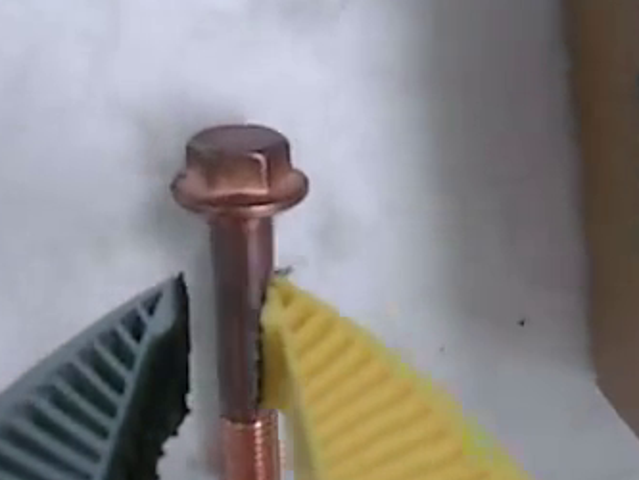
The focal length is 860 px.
Distance of the copper-coloured flanged bolt at pixel (242,335) from the lens?
=> 5 inches
Who is nearer to the camera, the surface at (304,459) or the surface at (119,112)?
=> the surface at (304,459)
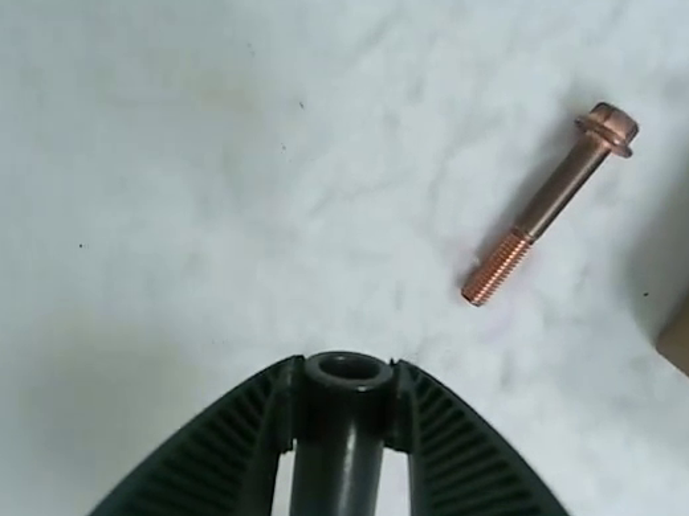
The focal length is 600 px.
Distance of the copper bolt at pixel (551,201) from the lens?
=> 7 inches
Who is nearer to the camera, the black sleeve at pixel (339,454) or the surface at (49,109)?
=> the black sleeve at pixel (339,454)
